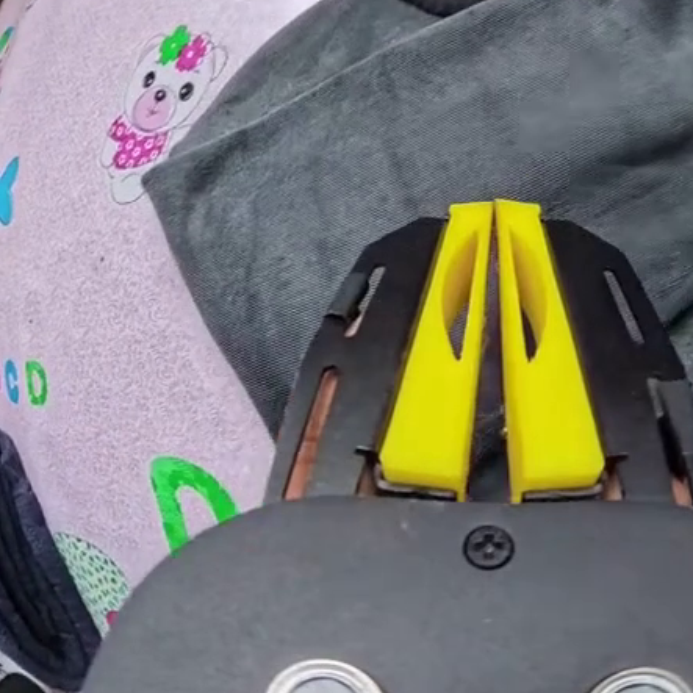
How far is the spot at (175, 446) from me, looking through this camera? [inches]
13.9 in

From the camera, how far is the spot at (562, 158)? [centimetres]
19.3 cm

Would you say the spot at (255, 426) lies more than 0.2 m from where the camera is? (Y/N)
Y

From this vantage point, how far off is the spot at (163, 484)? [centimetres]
36.5 cm

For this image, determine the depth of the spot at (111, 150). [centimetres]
37.0 cm

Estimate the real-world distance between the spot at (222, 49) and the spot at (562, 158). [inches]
11.4 in

